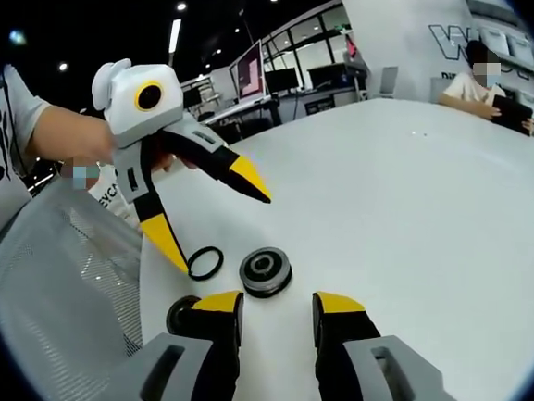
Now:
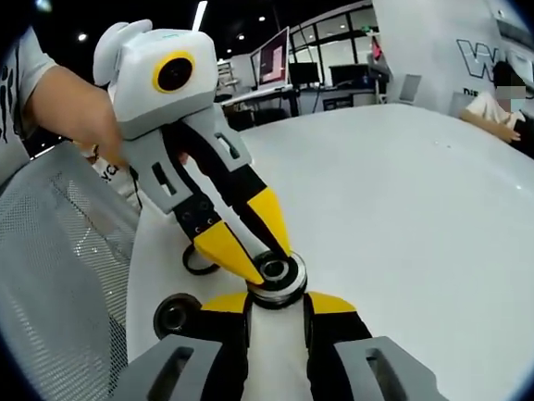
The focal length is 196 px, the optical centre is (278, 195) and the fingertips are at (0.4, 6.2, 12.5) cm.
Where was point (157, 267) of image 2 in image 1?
[165, 278]
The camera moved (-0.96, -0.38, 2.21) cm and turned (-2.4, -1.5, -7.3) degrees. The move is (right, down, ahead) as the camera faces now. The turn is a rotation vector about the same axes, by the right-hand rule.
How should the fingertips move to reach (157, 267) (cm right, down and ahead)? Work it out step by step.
In image 1: (165, 278)
Lens distortion: too large to triangulate
Estimated depth ≈ 15.8 cm
Right of the camera ≈ -11.9 cm
Down from the camera ≈ 7.1 cm
From the fingertips = (right, down, depth) − fingertips = (-11.9, 7.1, 15.8) − (0.4, 6.2, 12.5) = (-12.3, 0.9, 3.3) cm
Between the fingers? no
